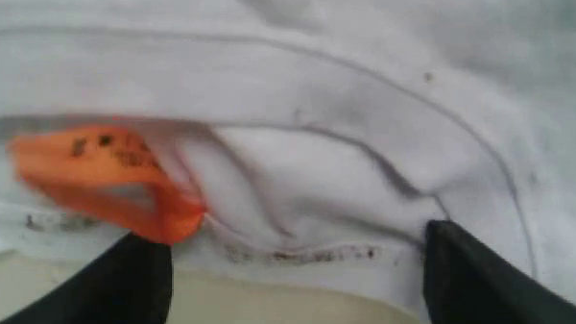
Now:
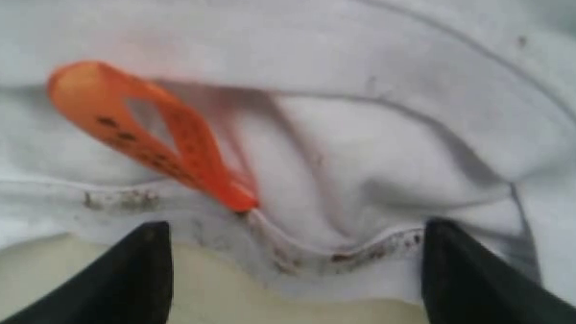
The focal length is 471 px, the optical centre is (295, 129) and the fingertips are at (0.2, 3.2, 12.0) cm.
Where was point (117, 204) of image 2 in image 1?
[58, 225]
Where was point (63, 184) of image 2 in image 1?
[7, 207]
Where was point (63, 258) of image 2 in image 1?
[11, 271]
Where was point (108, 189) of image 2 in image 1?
[49, 212]
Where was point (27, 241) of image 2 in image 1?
out of view
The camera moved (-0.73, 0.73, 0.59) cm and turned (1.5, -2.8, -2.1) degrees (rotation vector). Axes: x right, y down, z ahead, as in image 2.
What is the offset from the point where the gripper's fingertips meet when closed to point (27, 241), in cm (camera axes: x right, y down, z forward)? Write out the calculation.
Match in image 1: out of view, so can't triangulate
Estimated depth ≈ 11.5 cm
Right of the camera = (x − centre x) × depth ÷ focal length = (27 − 295) × 11.5 ÷ 471 = -6.5 cm
Down from the camera = (y − centre y) × depth ÷ focal length = (241 − 129) × 11.5 ÷ 471 = 2.7 cm
From the fingertips = (right, down, depth) − fingertips = (-6.5, 2.7, 11.5) − (0.2, 3.2, 12.0) = (-6.7, -0.5, -0.5) cm
Between the fingers? no
